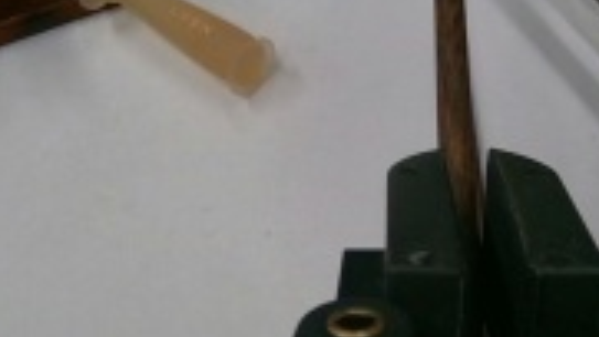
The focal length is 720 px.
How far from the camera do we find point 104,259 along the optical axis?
223 mm

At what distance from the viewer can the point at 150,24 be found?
259mm

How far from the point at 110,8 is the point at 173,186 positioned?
0.09m

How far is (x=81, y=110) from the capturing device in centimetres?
26.0

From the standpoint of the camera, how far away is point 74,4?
0.925 ft

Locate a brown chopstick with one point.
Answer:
[445, 8]

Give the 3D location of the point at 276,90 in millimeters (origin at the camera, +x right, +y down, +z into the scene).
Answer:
(-7, -26, 245)

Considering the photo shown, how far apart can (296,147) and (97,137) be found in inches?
2.75

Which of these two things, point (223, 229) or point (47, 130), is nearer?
point (223, 229)

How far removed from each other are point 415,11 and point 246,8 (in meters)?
0.06

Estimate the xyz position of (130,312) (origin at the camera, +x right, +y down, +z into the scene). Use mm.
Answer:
(-47, 40, 211)

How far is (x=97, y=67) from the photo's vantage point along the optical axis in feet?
0.89

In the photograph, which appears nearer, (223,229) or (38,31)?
(223,229)

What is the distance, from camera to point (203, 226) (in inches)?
8.71

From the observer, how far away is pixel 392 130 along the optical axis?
0.737 ft

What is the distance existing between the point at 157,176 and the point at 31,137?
5.3 centimetres

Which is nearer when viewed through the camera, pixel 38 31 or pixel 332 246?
pixel 332 246

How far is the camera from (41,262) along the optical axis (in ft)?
0.75
